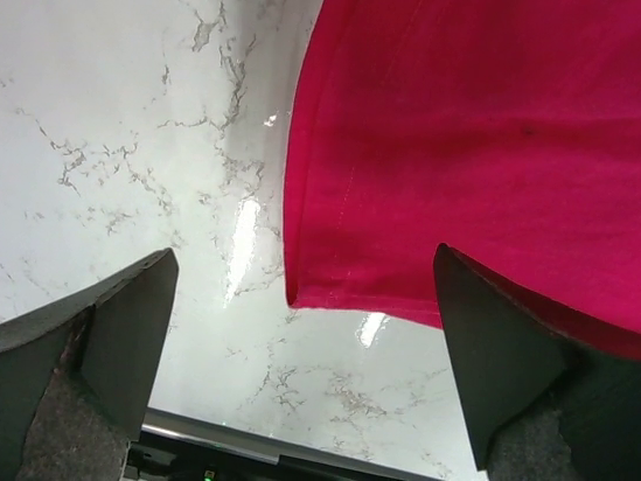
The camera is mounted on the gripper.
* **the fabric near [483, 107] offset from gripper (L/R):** 5.9 cm right.
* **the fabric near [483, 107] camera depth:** 14.8 cm.
